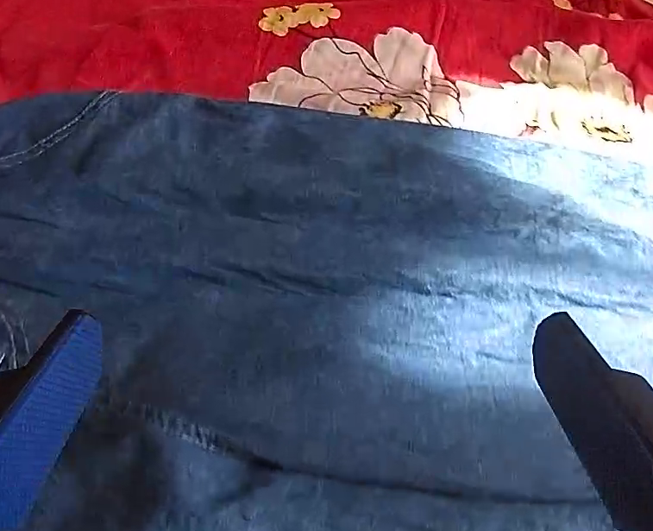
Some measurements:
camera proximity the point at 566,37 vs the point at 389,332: the point at 389,332
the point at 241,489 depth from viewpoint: 163 mm
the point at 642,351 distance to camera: 212 mm
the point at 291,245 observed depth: 219 mm
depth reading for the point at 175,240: 217 mm
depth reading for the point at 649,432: 72 mm
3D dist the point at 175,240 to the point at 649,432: 189 mm
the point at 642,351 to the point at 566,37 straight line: 226 mm
